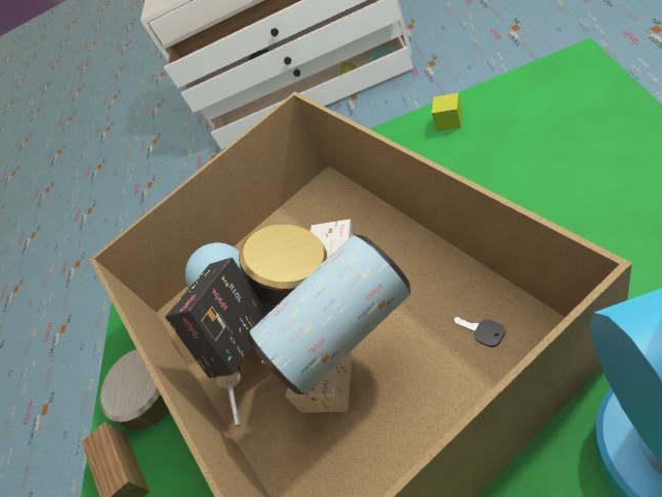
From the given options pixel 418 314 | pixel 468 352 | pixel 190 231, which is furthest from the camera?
pixel 190 231

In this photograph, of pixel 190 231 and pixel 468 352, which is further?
pixel 190 231

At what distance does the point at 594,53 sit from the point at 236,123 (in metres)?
1.568

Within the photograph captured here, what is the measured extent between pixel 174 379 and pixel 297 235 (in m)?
0.178

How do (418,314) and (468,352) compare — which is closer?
(468,352)

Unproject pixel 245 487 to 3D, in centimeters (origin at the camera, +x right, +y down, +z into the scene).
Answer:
(-6.7, 18.8, 40.6)

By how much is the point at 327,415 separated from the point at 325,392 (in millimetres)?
44

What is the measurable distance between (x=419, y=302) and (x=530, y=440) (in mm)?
156

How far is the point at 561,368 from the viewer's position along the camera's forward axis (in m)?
0.368

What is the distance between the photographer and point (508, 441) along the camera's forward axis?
1.254 ft

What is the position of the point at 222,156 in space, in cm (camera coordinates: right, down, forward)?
(-12.3, -10.4, 58.6)

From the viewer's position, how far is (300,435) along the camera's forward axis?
1.560 feet

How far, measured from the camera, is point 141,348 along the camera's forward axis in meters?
0.447

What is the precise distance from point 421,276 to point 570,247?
176 mm

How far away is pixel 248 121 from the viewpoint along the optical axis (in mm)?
2032

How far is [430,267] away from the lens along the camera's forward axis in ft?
1.762

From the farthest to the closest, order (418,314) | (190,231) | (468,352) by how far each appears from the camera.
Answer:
(190,231), (418,314), (468,352)

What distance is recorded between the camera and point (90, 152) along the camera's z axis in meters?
2.550

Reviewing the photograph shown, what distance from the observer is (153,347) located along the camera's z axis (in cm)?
48.5

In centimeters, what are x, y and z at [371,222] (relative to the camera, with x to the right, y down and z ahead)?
(4.6, -3.0, 60.2)

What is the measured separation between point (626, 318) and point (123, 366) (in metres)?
0.485

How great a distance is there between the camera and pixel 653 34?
167.0cm
